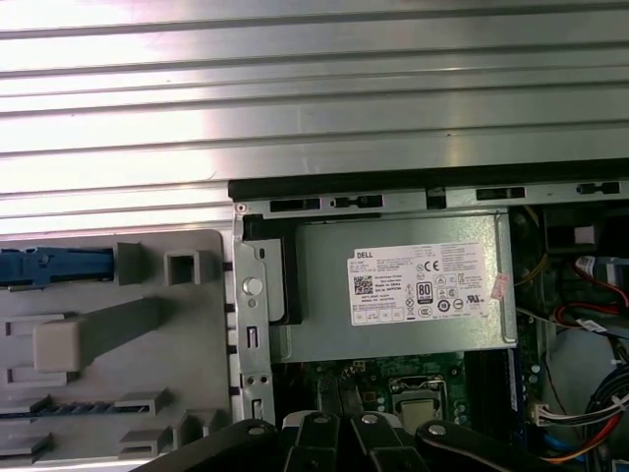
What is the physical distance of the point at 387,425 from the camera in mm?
110

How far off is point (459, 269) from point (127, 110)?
341 millimetres

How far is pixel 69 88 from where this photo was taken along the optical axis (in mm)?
378

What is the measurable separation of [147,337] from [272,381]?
21.2 centimetres

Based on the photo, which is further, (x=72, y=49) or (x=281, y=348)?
(x=72, y=49)

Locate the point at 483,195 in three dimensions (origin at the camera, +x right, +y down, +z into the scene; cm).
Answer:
(9.1, -2.4, 20.9)

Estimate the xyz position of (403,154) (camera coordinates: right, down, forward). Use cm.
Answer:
(8.7, -8.3, 38.0)

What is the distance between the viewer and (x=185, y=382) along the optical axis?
36.4cm

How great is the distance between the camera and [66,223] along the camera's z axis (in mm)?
374

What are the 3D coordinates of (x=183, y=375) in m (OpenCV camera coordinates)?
(-0.124, 0.127, 0.365)

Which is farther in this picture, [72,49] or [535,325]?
[72,49]

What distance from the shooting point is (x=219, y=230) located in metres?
0.376

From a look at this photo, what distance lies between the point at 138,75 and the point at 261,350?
317 millimetres

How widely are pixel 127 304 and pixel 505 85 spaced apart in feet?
1.333

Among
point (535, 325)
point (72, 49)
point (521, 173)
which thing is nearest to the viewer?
point (521, 173)

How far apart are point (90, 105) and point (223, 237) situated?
0.185 m

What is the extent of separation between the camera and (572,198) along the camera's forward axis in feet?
0.689

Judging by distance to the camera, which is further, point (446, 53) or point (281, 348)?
point (446, 53)

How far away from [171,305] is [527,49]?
1.409 feet

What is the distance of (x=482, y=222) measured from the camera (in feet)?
0.713

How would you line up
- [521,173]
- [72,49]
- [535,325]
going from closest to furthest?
[521,173], [535,325], [72,49]

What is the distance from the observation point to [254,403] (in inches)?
7.91

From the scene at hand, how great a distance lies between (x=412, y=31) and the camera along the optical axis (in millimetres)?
383
